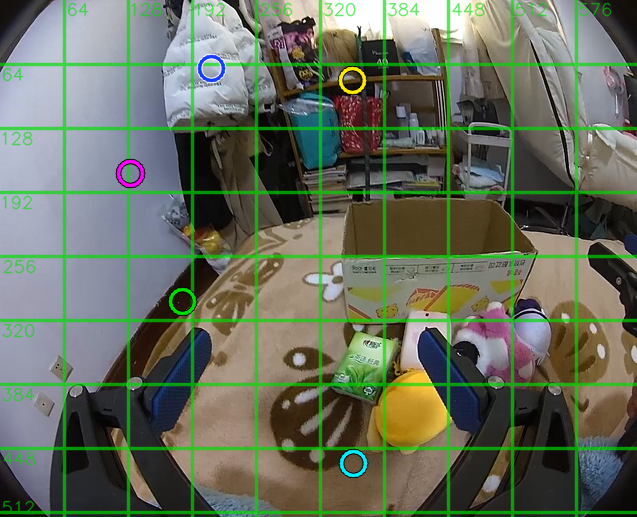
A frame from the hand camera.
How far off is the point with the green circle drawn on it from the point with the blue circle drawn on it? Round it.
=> 107 cm.
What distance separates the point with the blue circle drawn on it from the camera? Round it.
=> 55 cm.
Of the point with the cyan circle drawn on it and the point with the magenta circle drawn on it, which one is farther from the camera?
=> The point with the magenta circle drawn on it.
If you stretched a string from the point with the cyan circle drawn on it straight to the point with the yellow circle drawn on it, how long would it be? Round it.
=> 109 cm.
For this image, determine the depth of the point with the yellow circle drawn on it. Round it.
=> 77 cm.
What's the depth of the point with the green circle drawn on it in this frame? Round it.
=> 113 cm.
